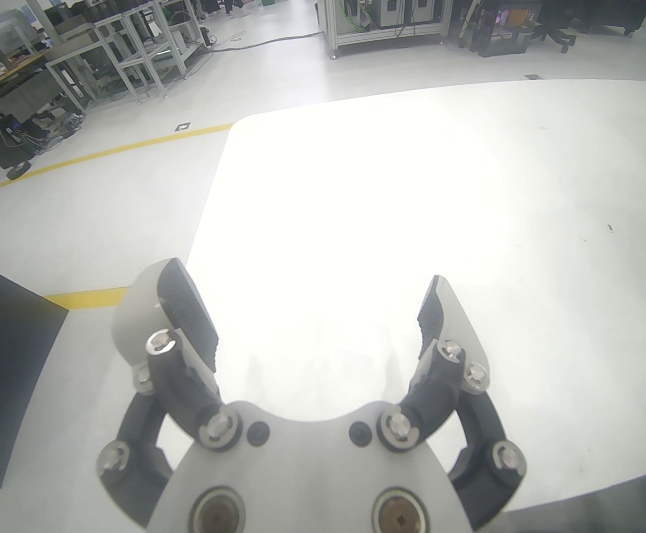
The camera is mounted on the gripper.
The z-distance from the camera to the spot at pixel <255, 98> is 241 cm.
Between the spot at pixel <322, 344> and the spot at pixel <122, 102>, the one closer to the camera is the spot at pixel <322, 344>.
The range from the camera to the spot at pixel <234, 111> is 231 cm.
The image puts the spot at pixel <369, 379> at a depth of 20 cm.
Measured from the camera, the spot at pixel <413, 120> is 41 cm away.
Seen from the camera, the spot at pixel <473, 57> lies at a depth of 224 cm.
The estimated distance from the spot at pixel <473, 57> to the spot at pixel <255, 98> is 224 cm.
